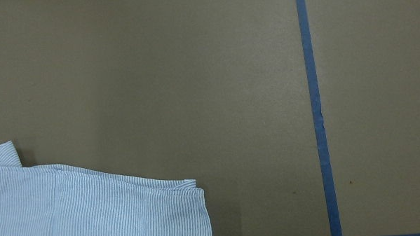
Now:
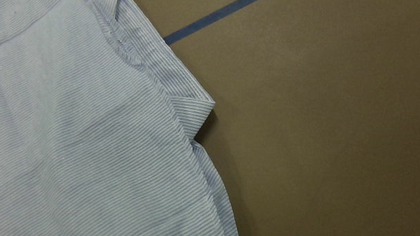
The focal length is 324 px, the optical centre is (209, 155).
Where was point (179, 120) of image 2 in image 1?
out of view
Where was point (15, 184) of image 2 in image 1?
out of view
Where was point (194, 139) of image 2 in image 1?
out of view
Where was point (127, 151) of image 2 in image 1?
out of view
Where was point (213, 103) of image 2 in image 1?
out of view
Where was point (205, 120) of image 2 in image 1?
out of view
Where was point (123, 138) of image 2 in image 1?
out of view
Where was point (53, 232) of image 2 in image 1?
out of view
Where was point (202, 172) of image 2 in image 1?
out of view
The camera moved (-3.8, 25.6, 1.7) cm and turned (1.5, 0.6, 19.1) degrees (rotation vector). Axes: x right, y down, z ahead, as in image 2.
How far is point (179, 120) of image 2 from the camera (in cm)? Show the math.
In image 1: out of view, so can't triangulate
Estimated depth ≈ 26.1 cm
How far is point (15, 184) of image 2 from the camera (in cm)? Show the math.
In image 1: out of view, so can't triangulate
Estimated depth ≈ 29.3 cm
